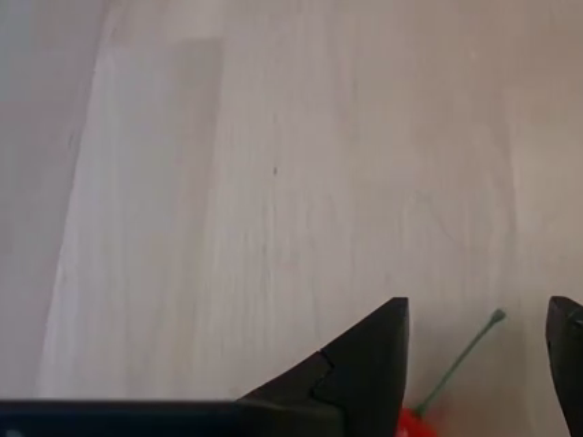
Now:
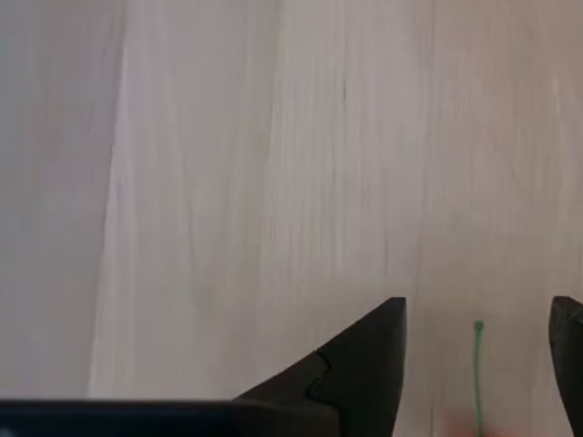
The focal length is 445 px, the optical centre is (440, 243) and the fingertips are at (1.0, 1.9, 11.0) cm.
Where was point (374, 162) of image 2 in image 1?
[303, 232]
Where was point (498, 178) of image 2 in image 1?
[428, 236]
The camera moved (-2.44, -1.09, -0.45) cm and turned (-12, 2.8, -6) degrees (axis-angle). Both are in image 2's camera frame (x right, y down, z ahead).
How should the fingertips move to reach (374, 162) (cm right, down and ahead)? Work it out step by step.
In image 1: (303, 232)
Lens distortion: small
Corrected for the turn = (303, 232) rotated by (12, -2.8, 6) degrees = (281, 120)
Disparity in x = 281 - 374 = -93 px
Pixels from centre = 281 - 440 = -159 px
Depth = (focal length × move right - pixels from centre × move ahead) / disparity = (445 × (-2.44) - (-159) × (-0.45)) / (-93) = (-1085.8 - 71.55) / (-93) = -1157.35 / (-93) = 12.4 cm
Right of the camera = (x - centre x) × depth / focal length = (374 - 440) × 12.4 / 445 = -1.8 cm
Down from the camera = (y - centre y) × depth / focal length = (162 - 243) × 12.4 / 445 = -2.3 cm
From the fingertips = (right, down, depth) - fingertips = (-1.8, -2.3, 12.4) - (1.0, 1.9, 11.0) = (-2.8, -4.2, 1.4) cm
Between the fingers? no
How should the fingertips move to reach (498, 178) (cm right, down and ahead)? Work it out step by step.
In image 1: (428, 236)
Lens distortion: small
Corrected for the turn = (428, 236) rotated by (12, -2.8, 6) degrees = (411, 139)
Disparity in x = 411 - 498 = -87 px
Pixels from centre = 411 - 440 = -29 px
Depth = (focal length × move right - pixels from centre × move ahead) / disparity = (445 × (-2.44) - (-29) × (-0.45)) / (-87) = (-1085.8 - 13.05) / (-87) = -1098.85 / (-87) = 12.6 cm
Right of the camera = (x - centre x) × depth / focal length = (498 - 440) × 12.6 / 445 = 1.6 cm
Down from the camera = (y - centre y) × depth / focal length = (178 - 243) × 12.6 / 445 = -1.8 cm
From the fingertips = (right, down, depth) - fingertips = (1.6, -1.8, 12.6) - (1.0, 1.9, 11.0) = (0.6, -3.7, 1.6) cm
Between the fingers? no
